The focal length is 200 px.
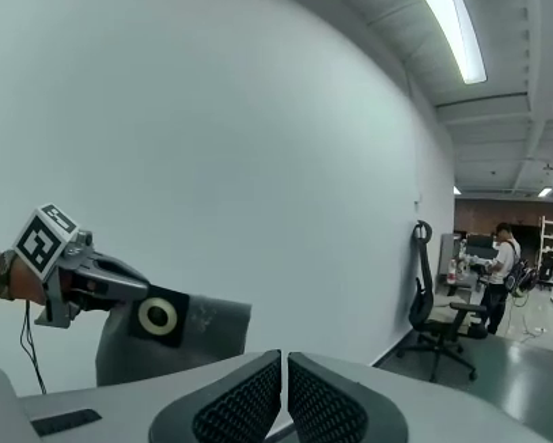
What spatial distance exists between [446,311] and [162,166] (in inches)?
67.23

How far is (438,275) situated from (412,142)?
162.9 centimetres

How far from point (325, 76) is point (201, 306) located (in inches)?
39.63

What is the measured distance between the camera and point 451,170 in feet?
7.627

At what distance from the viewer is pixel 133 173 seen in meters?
0.454

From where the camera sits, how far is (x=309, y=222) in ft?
2.556

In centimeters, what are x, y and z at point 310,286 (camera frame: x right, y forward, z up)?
(13.7, 79.3, -25.9)

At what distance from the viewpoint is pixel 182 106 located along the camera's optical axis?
515 millimetres

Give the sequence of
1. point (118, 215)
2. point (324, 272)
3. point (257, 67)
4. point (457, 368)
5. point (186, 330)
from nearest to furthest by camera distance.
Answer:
point (186, 330)
point (118, 215)
point (257, 67)
point (324, 272)
point (457, 368)

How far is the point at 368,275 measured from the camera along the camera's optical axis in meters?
1.044

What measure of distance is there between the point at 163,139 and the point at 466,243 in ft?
17.788

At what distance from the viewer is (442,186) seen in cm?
196.9

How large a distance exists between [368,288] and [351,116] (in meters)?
0.917

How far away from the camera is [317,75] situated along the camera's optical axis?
80.0 cm

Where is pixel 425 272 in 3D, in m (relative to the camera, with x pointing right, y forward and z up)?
(1.018, 1.176, -0.323)

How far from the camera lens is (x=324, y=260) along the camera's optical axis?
831 mm

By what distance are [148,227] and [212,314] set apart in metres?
0.341

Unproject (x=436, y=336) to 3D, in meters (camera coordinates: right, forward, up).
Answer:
(1.225, 1.159, -0.842)

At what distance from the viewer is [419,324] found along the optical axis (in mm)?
1138

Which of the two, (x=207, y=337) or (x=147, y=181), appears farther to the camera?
(x=147, y=181)

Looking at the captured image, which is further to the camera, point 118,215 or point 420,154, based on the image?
point 420,154

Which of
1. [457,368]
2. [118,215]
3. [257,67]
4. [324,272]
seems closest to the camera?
[118,215]

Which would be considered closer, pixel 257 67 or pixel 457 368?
pixel 257 67
